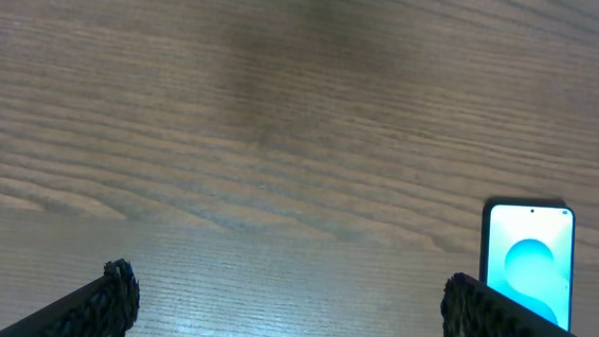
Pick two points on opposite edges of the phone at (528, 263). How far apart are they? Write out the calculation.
Actual size: about 7.6 cm
Edge pixels: (481, 261), (573, 265)
Size in pixels = sqrt((573 - 481)^2 + (265 - 261)^2) = 92 px
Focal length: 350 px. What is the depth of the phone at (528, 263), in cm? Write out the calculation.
Depth = focal length * actual size / size in pixels = 350 * 7.6 / 92 = 28.9 cm
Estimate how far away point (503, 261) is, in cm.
27.5
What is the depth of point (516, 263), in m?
0.275
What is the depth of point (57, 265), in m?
0.254
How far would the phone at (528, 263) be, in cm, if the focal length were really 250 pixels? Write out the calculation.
Depth = focal length * actual size / size in pixels = 250 * 7.6 / 92 = 20.7 cm
